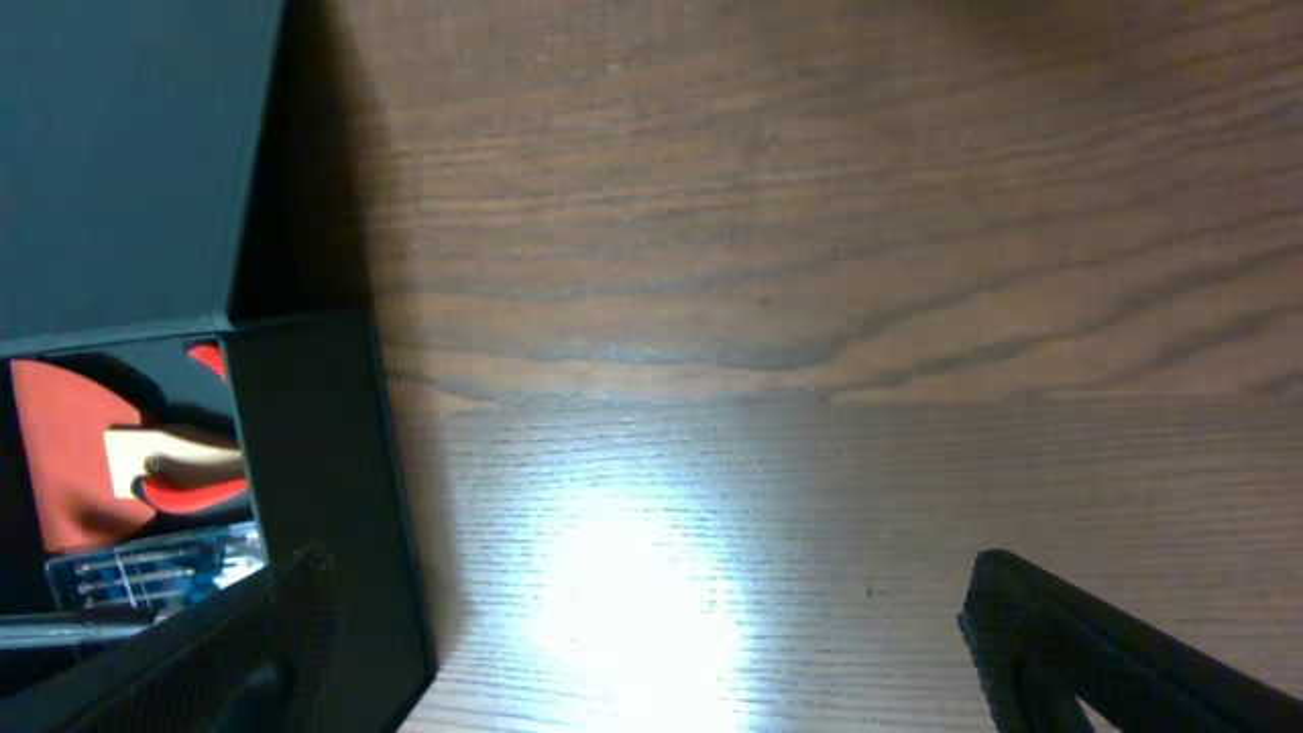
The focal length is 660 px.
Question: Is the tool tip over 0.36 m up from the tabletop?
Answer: No

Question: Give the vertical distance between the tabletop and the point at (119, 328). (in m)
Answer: Approx. 0.081 m

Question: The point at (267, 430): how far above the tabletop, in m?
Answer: Approx. 0.070 m

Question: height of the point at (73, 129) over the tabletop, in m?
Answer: Approx. 0.043 m

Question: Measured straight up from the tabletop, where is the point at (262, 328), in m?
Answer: Approx. 0.064 m

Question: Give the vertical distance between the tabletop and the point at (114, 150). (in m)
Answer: Approx. 0.049 m

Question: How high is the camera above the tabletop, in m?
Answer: Approx. 0.263 m

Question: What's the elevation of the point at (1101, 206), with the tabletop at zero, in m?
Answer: Approx. 0.000 m

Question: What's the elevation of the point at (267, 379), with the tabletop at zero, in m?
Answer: Approx. 0.065 m

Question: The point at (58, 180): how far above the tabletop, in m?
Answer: Approx. 0.052 m

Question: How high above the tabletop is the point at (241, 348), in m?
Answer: Approx. 0.074 m

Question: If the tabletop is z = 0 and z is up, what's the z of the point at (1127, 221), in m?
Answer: Approx. 0.000 m

